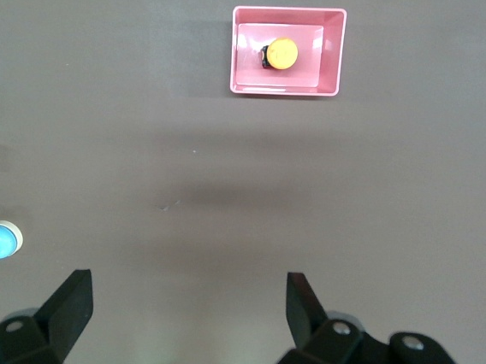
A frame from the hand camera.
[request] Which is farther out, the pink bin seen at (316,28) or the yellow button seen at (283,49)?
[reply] I'd go with the pink bin.
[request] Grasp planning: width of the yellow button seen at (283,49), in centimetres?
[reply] My estimate is 3.9 cm.
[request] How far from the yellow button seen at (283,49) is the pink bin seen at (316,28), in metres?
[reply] About 0.109 m apart.
